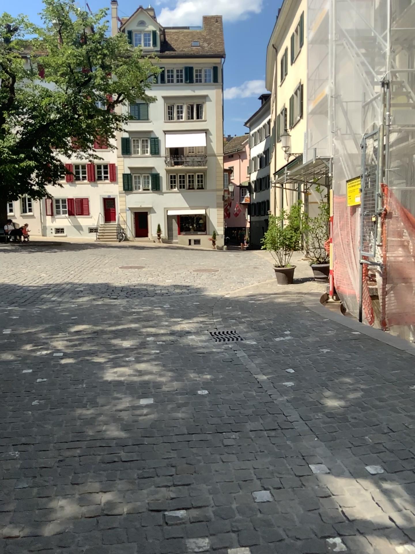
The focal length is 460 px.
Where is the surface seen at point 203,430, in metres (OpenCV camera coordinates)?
(-0.04, 1.06, 3.14)

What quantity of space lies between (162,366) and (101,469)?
6.38 feet

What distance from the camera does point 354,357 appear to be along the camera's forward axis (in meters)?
4.64

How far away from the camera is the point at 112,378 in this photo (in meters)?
4.16

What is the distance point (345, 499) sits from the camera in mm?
2354

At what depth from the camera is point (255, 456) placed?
2795mm

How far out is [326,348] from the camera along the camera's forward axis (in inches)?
196

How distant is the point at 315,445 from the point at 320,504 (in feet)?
2.08

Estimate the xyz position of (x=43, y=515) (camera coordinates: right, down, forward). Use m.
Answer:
(-0.80, 1.16, 2.22)

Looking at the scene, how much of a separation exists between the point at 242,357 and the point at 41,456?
2.49 meters

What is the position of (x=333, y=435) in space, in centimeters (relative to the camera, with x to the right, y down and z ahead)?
(83, 107, 307)

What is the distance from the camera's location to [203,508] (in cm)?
228

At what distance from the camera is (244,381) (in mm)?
4156

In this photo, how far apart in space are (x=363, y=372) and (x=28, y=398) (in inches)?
115

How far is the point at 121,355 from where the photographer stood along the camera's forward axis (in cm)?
488

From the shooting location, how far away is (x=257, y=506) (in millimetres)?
2291

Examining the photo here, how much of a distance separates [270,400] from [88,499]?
176 cm
